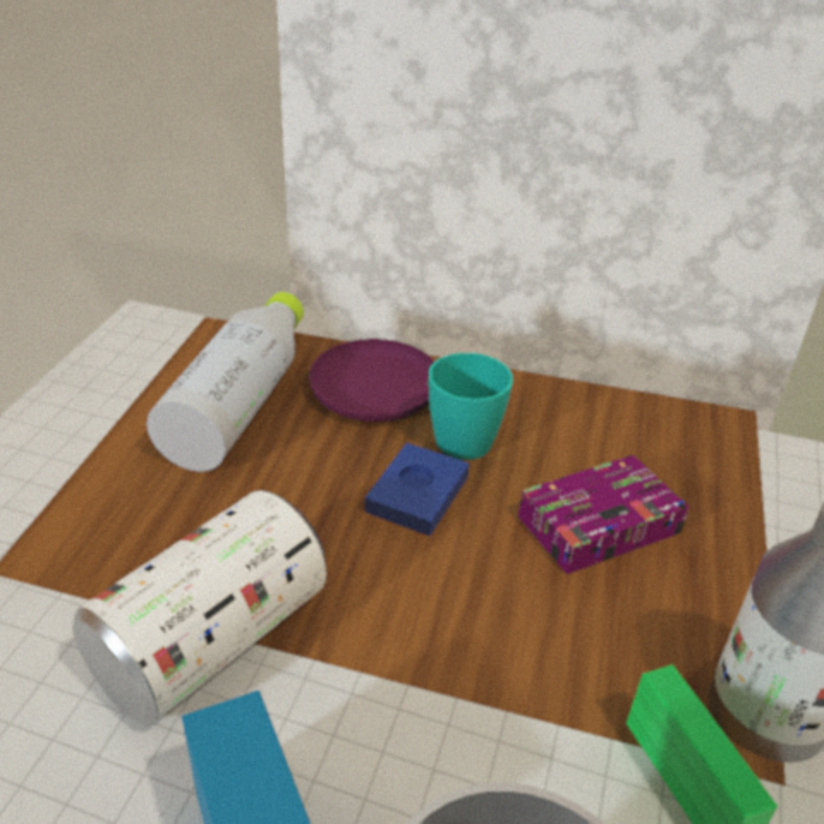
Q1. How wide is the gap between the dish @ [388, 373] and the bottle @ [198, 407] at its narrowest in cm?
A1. 1.5 centimeters

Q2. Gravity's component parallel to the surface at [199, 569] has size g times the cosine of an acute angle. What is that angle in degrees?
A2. 79 degrees

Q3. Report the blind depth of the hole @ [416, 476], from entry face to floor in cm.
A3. 0.5 centimeters

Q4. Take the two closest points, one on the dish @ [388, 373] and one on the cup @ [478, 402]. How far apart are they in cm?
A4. 1.5 centimeters

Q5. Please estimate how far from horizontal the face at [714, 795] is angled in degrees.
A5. 90 degrees

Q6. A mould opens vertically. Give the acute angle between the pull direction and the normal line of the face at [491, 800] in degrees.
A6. 82 degrees

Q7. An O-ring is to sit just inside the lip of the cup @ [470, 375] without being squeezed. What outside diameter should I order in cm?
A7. 5.1 centimeters

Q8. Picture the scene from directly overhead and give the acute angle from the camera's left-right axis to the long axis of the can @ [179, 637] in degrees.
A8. 50 degrees

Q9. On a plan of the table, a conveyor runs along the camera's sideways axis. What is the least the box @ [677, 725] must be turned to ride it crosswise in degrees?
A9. 24 degrees

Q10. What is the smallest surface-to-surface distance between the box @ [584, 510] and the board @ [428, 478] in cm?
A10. 4.2 centimeters

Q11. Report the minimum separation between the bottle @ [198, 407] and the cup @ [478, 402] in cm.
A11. 11.2 centimeters

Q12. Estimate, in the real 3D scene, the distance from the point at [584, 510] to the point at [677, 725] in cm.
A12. 15.5 centimeters

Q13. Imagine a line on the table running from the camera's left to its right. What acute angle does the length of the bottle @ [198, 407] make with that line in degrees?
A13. 74 degrees

